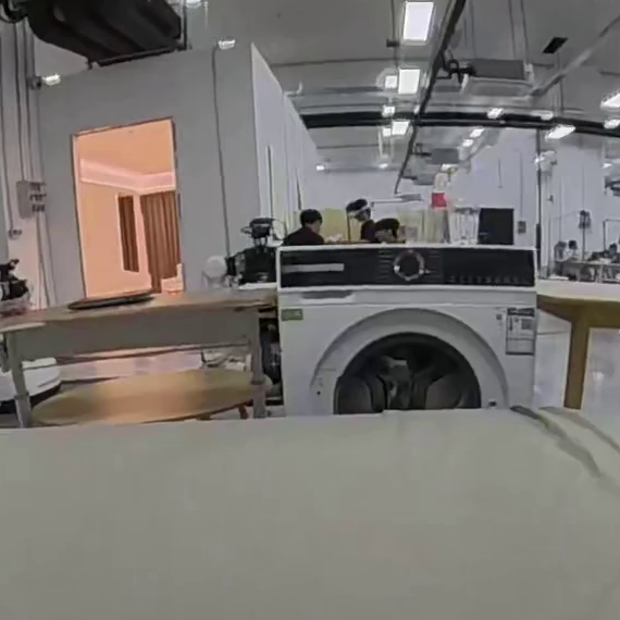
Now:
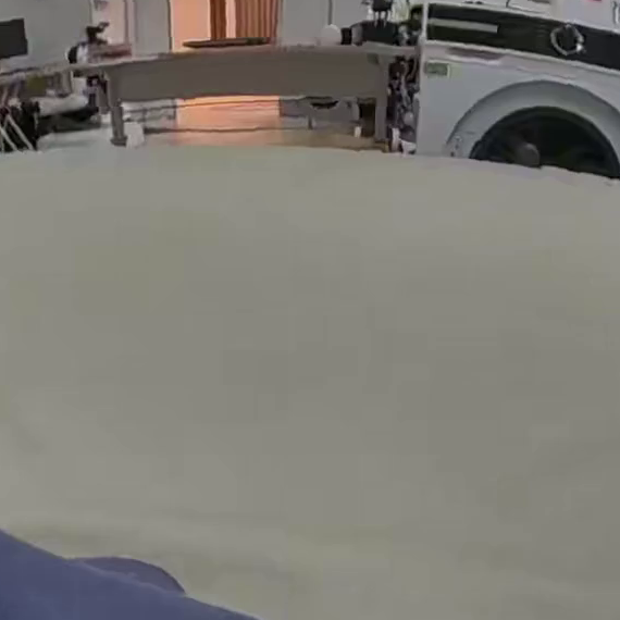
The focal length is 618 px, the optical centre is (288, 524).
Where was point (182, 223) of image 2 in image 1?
[25, 565]
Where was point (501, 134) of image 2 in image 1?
[366, 359]
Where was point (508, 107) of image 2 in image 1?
[364, 339]
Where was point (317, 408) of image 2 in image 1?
out of view
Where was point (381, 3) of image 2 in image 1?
[259, 230]
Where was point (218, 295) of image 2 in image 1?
out of view
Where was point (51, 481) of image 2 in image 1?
out of view
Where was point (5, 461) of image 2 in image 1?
out of view
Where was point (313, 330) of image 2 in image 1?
out of view
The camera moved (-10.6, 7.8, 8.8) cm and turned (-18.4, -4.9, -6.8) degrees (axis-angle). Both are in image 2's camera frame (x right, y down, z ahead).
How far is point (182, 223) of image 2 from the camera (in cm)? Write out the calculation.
Match in image 1: (25, 565)
Lens distortion: too large to triangulate
Depth by eye ~ 45.6 cm
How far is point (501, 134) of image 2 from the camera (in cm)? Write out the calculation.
Match in image 1: (366, 359)
Lens distortion: too large to triangulate
Depth by eye ~ 110.4 cm
